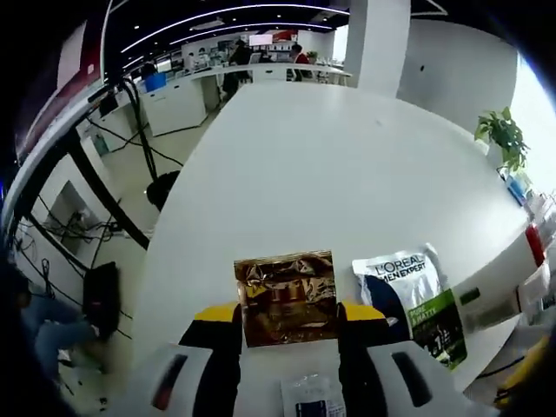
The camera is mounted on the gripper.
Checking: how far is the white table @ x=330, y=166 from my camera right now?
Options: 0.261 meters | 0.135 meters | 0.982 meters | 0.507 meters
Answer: 0.261 meters
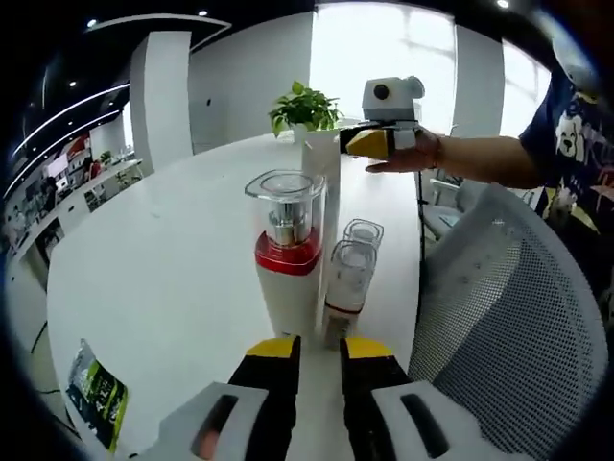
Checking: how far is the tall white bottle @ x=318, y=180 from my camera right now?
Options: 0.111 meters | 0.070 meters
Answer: 0.111 meters
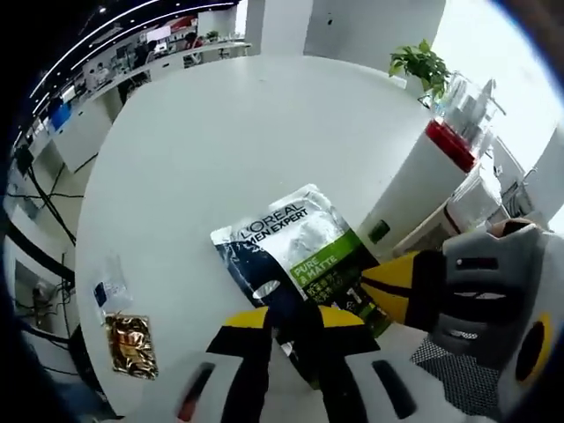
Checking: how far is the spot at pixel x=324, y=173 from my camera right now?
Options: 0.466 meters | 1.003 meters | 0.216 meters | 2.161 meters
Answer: 0.216 meters
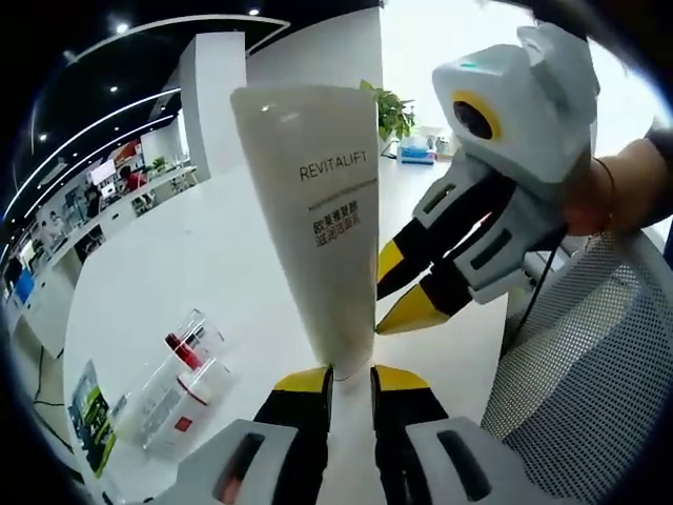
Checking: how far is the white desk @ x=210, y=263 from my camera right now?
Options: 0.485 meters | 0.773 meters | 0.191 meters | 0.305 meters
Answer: 0.305 meters
